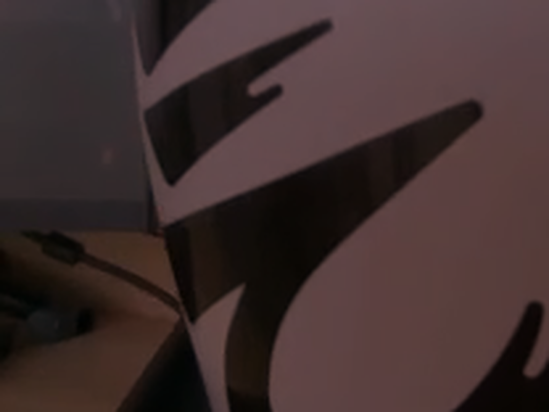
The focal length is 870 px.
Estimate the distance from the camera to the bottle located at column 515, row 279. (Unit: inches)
2.3 in.

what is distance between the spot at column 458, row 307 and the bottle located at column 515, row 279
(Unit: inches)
0.2 in.

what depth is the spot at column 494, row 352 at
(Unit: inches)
2.4 in.

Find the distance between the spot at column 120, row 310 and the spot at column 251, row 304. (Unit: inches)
22.3 in.

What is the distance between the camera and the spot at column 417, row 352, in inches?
2.5 in.

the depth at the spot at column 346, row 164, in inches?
2.5 in.

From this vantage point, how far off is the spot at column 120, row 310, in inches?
24.5 in.

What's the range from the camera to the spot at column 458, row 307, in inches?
2.4 in.

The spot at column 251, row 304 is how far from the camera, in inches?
2.8 in.

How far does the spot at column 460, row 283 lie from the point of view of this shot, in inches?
2.4 in.

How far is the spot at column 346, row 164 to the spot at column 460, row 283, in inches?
0.5 in.

